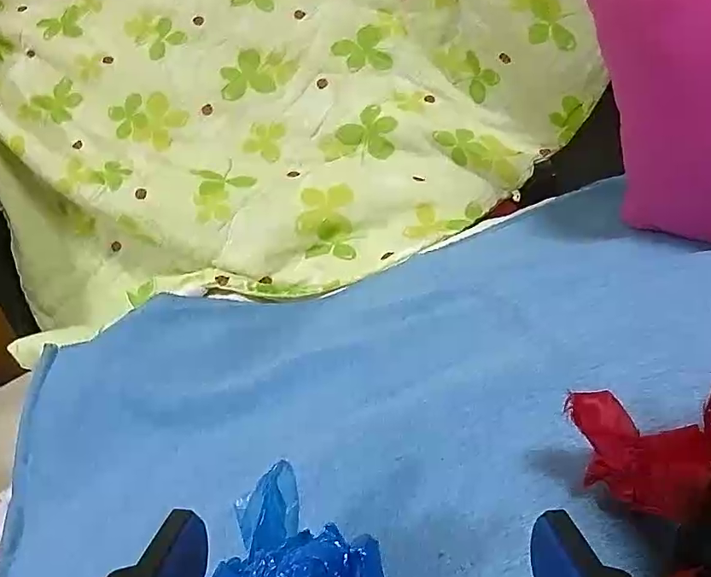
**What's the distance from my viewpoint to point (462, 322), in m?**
0.425 metres

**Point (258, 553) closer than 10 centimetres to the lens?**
no

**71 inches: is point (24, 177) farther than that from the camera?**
no

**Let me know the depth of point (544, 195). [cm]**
80.9 centimetres

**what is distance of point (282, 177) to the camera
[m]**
0.826 metres

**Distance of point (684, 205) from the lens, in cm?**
39.8 centimetres

